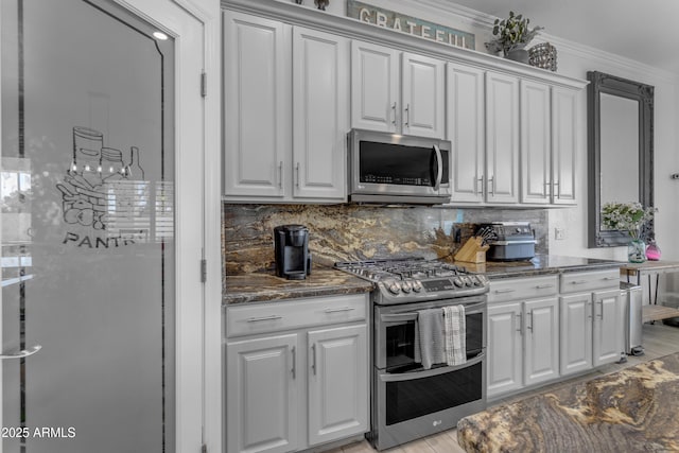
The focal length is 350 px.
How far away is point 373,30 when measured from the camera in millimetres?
2334

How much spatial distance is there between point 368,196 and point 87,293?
157 centimetres

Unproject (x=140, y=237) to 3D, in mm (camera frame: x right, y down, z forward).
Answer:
(-773, 41, 1375)

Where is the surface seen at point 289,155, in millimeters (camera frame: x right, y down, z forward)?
(-307, -433, 2156)

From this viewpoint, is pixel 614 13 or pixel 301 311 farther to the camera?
pixel 614 13

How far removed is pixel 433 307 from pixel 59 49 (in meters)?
1.99

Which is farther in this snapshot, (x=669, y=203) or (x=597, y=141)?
(x=669, y=203)

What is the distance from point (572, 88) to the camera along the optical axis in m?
3.21

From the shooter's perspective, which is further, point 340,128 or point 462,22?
point 462,22

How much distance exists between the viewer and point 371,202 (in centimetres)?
233

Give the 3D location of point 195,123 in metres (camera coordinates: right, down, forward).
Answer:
(-0.63, -0.45, 1.55)

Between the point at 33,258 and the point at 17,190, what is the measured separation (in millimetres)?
194

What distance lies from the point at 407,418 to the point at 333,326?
2.37ft

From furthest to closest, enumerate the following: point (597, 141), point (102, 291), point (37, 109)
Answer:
point (597, 141), point (102, 291), point (37, 109)

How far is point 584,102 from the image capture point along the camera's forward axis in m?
3.83

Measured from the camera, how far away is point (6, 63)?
3.00ft

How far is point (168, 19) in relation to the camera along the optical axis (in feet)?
4.63

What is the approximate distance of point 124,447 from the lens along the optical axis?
131 cm

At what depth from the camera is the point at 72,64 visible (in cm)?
111

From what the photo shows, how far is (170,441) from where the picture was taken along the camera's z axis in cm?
149

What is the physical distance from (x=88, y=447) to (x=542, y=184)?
339 cm

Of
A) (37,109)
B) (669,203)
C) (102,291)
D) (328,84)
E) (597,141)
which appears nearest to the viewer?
(37,109)

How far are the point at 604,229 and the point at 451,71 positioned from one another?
2.71 meters
